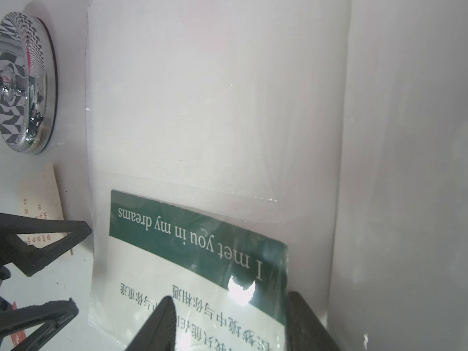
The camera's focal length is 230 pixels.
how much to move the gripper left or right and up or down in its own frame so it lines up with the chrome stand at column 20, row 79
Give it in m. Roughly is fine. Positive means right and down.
-0.23, -0.06

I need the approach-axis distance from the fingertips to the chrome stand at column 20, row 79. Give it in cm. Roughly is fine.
22

